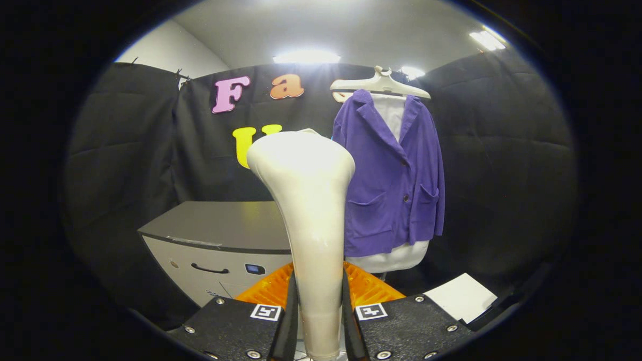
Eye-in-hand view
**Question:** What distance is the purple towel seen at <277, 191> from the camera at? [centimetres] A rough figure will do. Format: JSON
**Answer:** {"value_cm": null}

**Question:** Is pixel <329, 267> less than 8 cm out from the lens? Format: JSON
**Answer:** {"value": false}

**Question:** What's the spatial distance between pixel <416, 88> and the purple jacket seen at <394, 175>? [centimetres] A rough figure will do. Format: JSON
**Answer:** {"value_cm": 43}

